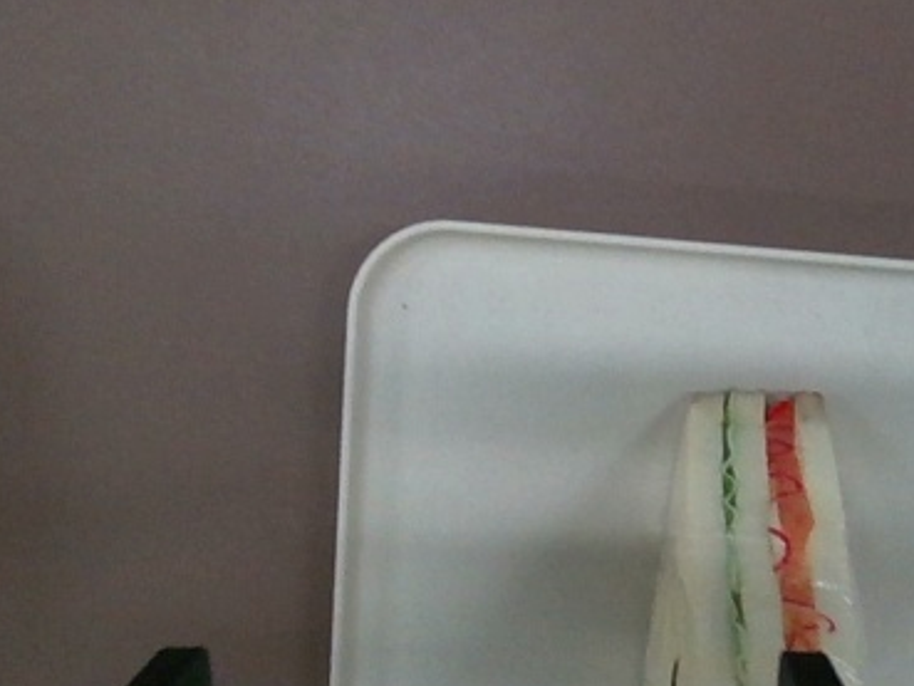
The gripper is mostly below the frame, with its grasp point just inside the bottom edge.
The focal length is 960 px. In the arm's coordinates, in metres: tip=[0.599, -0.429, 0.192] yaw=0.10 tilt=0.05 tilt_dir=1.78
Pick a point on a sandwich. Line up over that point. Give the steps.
Sandwich: at (746, 593)
Spot straight below the gripper: (540, 442)
Gap right in the image ≈ 0.064 m
Gap up in the image ≈ -0.034 m
Image right, in the arm's axes = (cos(yaw), sin(yaw)) = (cos(0.10), sin(0.10)) = (0.995, 0.100)
Image up, in the arm's axes = (-sin(yaw), cos(yaw)) = (-0.100, 0.995)
Move = gap right × image right + gap up × image up = 0.064 × (0.995, 0.100) + (-0.034) × (-0.100, 0.995) = (0.067, -0.027) m
Goal = tip + move = (0.599, -0.429) + (0.067, -0.027) = (0.666, -0.456) m
Length of the move = √(0.067² + (-0.027)²) = 0.072 m
Lined up to begin with (within 0.02 m)? 0.072 ≥ 0.02, so no
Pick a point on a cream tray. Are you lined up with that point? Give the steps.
Cream tray: at (496, 494)
Spot straight below the gripper: (540, 442)
Gap right in the image ≈ -0.016 m
Gap up in the image ≈ -0.019 m
Image right, in the arm's axes = (cos(yaw), sin(yaw)) = (cos(0.10), sin(0.10)) = (0.995, 0.100)
Image up, in the arm's axes = (-sin(yaw), cos(yaw)) = (-0.100, 0.995)
Move = gap right × image right + gap up × image up = -0.016 × (0.995, 0.100) + (-0.019) × (-0.100, 0.995) = (-0.014, -0.021) m
Goal = tip + move = (0.599, -0.429) + (-0.014, -0.021) = (0.585, -0.450) m
Length of the move = √((-0.014)² + (-0.021)²) = 0.025 m
Lined up (within 0.02 m)? 0.025 ≥ 0.02, so no
